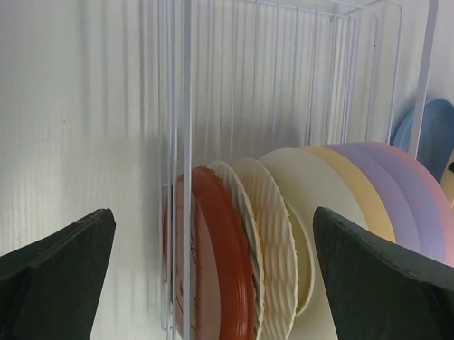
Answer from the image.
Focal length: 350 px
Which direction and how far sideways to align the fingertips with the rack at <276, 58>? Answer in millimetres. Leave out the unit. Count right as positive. 76
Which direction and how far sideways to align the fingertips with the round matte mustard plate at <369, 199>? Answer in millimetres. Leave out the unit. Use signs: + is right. 128
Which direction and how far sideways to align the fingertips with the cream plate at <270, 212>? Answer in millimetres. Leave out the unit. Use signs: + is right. 45
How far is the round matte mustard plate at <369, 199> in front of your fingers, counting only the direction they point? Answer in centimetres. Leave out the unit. 8.7
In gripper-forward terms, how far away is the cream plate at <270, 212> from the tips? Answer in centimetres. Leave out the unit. 6.9
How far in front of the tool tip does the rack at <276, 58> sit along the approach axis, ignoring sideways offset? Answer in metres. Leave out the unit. 0.299
